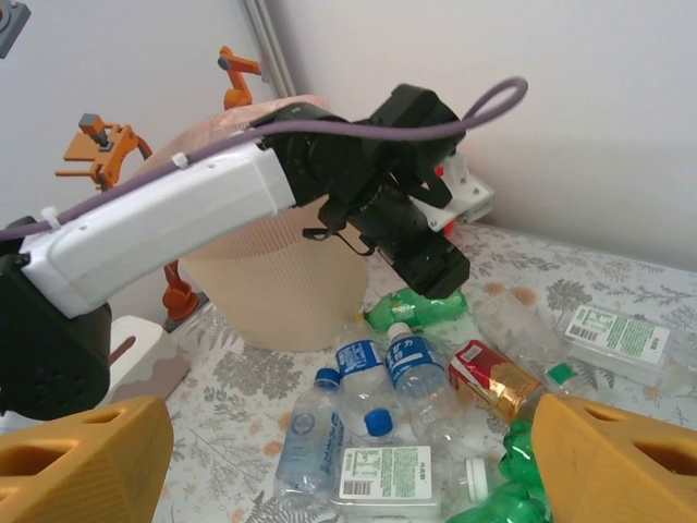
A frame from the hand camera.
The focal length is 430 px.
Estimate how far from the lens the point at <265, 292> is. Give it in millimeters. 554 mm
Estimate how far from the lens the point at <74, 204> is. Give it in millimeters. 665 mm
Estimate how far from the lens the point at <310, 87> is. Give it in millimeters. 909 mm
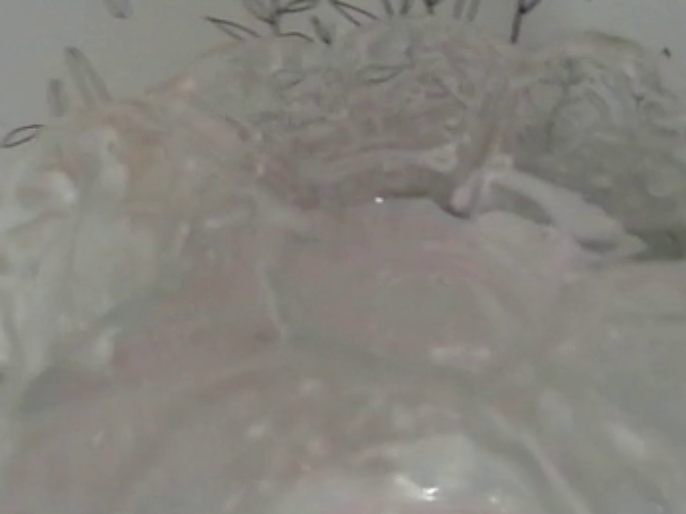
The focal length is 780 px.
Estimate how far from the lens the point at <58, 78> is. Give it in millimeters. 103 mm
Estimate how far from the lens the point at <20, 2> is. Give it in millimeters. 100 mm
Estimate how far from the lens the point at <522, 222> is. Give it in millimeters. 88 mm
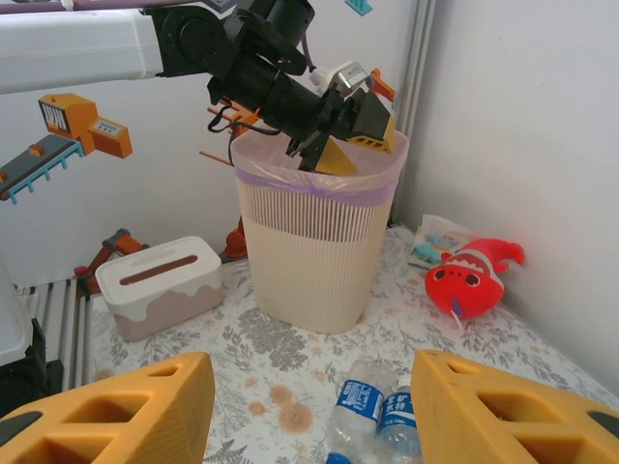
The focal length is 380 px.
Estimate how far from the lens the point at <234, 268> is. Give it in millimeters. 793 mm
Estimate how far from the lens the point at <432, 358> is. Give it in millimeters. 84 mm
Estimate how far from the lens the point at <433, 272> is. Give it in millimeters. 694 mm
